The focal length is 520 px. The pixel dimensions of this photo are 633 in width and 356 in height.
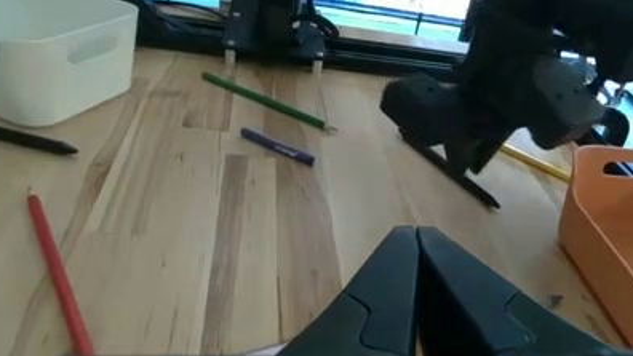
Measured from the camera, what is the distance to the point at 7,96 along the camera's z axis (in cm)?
45.6

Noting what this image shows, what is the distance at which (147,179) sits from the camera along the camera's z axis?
427mm

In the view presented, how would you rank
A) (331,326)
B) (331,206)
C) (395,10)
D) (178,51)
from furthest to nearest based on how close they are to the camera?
(395,10), (178,51), (331,206), (331,326)

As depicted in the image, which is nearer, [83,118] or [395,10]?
[83,118]

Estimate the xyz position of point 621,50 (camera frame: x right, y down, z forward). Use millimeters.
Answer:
(190, -80, 302)

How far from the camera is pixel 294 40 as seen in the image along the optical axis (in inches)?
25.67

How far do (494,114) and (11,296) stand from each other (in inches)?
13.14

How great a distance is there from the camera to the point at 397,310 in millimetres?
69

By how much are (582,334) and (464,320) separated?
0.01 metres

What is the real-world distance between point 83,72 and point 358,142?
0.26m

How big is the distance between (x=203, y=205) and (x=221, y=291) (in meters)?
0.09

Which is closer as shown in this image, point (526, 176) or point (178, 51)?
point (526, 176)

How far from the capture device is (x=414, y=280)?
78 millimetres

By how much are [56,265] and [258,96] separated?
287 millimetres

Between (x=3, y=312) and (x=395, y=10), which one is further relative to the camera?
(x=395, y=10)

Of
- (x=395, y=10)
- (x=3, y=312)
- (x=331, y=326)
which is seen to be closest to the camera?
(x=331, y=326)

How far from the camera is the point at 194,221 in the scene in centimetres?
39.3

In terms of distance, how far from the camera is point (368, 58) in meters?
0.68

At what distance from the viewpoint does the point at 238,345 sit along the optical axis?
1.017 ft

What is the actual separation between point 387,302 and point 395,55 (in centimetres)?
68.2

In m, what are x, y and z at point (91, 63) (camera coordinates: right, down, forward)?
(-0.196, -0.102, 0.473)

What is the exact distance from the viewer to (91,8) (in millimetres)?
544

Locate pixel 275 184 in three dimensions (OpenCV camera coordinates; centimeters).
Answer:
(-3.3, 0.5, 44.5)
